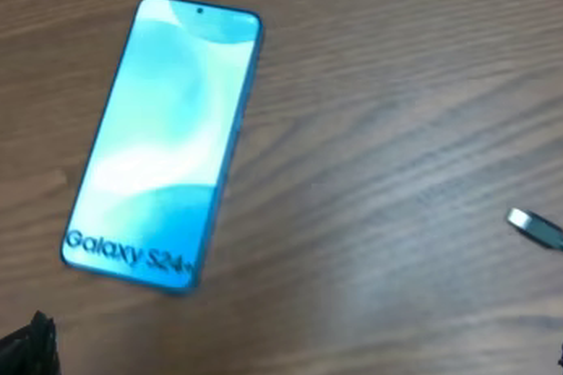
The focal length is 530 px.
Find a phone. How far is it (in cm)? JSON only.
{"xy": [140, 226], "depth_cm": 27.4}
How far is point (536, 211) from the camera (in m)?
0.28
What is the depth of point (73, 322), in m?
0.28
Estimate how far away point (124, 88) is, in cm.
28.9
